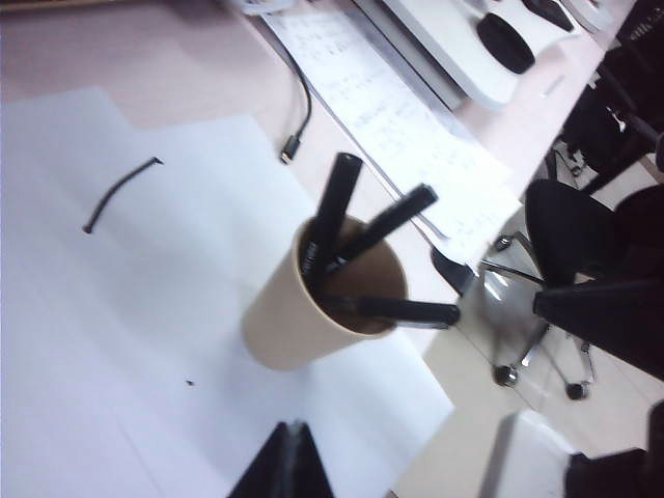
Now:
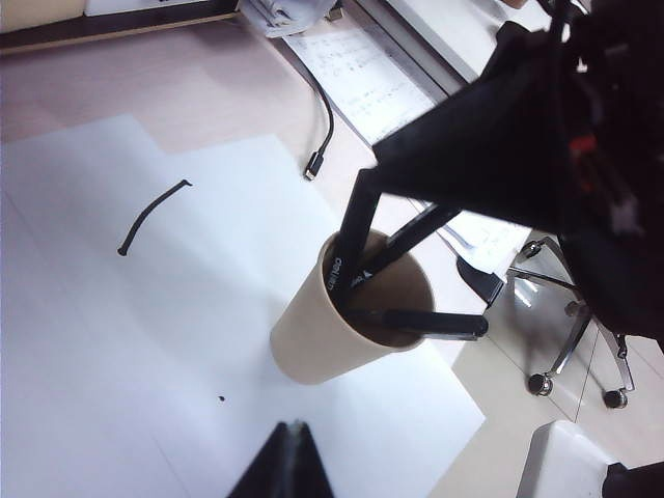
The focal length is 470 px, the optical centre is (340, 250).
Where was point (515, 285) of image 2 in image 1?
[485, 278]
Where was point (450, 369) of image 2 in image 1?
[421, 358]
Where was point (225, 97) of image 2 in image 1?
[200, 73]
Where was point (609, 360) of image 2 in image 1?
[573, 353]
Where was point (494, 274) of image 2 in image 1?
[467, 265]
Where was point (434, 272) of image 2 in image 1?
[408, 261]
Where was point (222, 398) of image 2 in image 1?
[190, 383]
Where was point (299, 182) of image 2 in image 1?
[274, 165]
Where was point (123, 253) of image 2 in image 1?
[89, 231]
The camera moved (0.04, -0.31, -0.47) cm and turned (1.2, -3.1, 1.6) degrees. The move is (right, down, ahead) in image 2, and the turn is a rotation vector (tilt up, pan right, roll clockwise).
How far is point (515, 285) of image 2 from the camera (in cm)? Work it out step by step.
Match in image 1: (485, 278)
Lens distortion: small
Corrected for the turn = (485, 278) rotated by (-1.2, 3.1, -1.6) degrees = (514, 284)
Shift in x = 514 - 515 = -1 px, too small to triangulate
Estimated depth ~ 190.0 cm
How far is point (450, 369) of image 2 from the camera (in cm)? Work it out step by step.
Match in image 1: (421, 358)
Lens distortion: small
Corrected for the turn = (421, 358) rotated by (-1.2, 3.1, -1.6) degrees = (451, 367)
Shift in y = 367 - 369 = -2 px, too small to triangulate
Estimated depth ~ 37.7 cm
